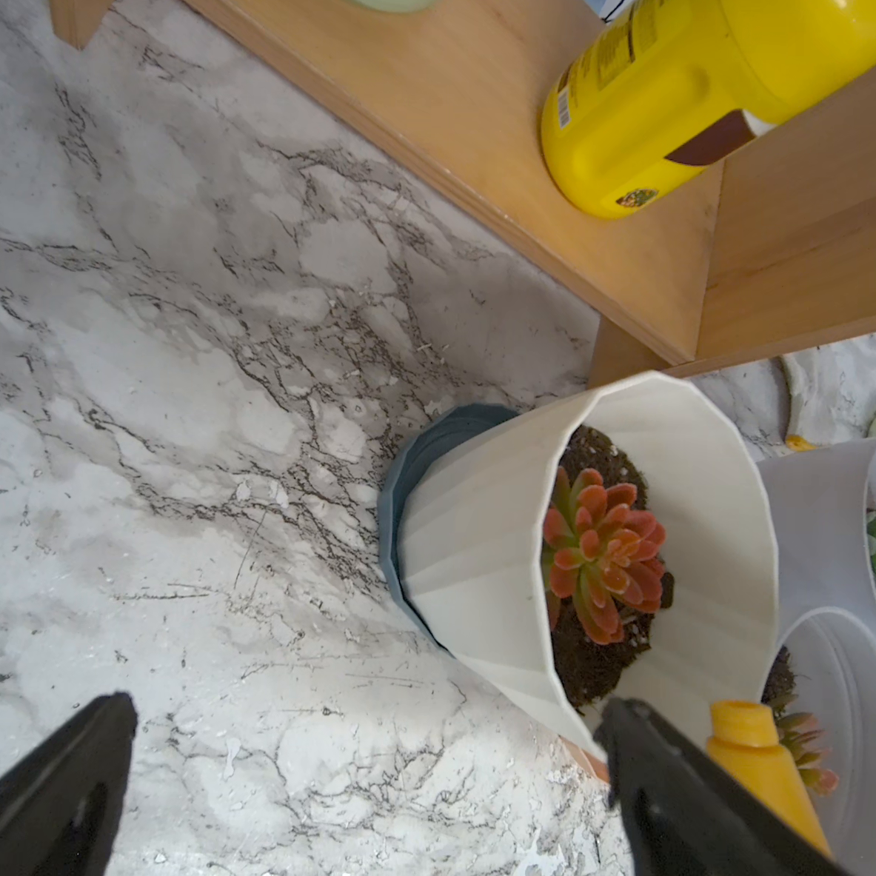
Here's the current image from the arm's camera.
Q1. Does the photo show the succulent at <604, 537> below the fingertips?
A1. Nope.

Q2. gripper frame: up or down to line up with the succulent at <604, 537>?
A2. It's down in the gripper's frame.

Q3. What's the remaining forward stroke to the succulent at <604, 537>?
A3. Something like 96 mm.

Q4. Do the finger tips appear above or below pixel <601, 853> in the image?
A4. In the image, the finger tips are above pixel <601, 853>.

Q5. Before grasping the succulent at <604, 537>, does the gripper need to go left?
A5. nope

